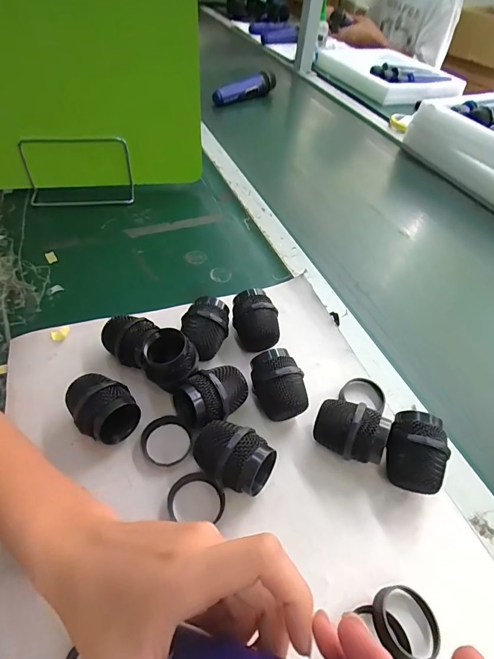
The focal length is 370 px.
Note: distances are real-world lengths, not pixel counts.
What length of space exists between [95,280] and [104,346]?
131 mm

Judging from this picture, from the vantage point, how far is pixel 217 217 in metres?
0.57

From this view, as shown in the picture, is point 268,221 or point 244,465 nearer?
point 244,465

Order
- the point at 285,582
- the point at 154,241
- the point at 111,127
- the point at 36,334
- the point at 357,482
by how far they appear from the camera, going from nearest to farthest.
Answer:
the point at 285,582
the point at 357,482
the point at 36,334
the point at 111,127
the point at 154,241

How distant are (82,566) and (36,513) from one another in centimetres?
4.9

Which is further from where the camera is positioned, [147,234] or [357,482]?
[147,234]

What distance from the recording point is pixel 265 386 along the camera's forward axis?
33.0cm

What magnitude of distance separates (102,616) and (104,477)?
0.14m

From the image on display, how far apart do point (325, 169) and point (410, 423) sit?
145.8 centimetres

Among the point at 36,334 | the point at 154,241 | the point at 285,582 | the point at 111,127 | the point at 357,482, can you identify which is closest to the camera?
the point at 285,582

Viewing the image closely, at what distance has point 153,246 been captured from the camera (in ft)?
1.68

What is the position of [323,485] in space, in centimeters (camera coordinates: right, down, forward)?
(6.5, 13.3, 31.8)

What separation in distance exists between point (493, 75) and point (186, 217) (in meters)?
2.35

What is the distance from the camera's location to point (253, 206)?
596 millimetres

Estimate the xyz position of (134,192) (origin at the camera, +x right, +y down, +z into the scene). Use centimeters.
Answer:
(-18.3, -22.2, 60.5)

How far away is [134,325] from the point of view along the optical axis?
0.35 metres

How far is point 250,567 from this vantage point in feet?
0.52

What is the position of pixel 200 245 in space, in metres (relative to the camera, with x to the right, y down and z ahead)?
(-0.065, -0.118, 0.523)

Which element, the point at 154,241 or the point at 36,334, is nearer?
the point at 36,334

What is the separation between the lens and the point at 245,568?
15.8cm

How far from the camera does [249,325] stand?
0.39 m

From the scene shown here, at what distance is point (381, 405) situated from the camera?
359 mm

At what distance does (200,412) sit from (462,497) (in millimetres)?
231
